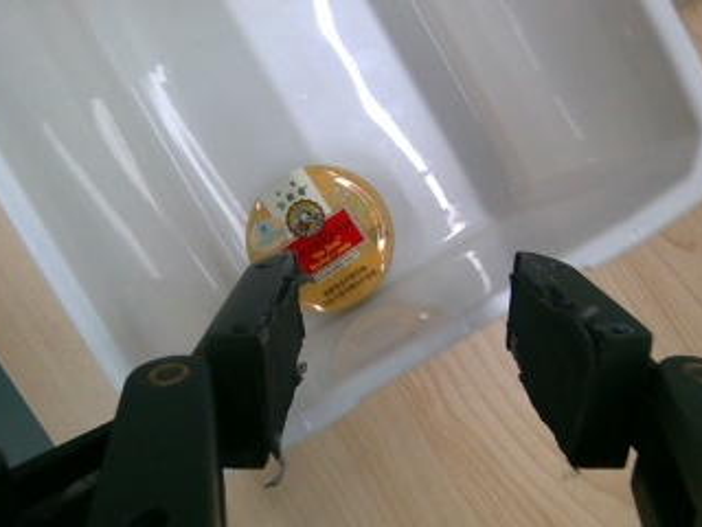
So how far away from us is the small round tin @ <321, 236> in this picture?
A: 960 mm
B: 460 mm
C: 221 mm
C
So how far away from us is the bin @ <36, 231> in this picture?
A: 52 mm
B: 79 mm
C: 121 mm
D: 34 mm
C
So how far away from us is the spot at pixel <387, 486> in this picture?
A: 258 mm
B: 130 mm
A
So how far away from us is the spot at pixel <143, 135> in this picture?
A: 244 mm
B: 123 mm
A
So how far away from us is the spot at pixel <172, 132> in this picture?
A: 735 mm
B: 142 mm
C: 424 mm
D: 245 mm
D
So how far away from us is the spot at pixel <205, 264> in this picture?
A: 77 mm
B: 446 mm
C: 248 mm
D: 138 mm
C
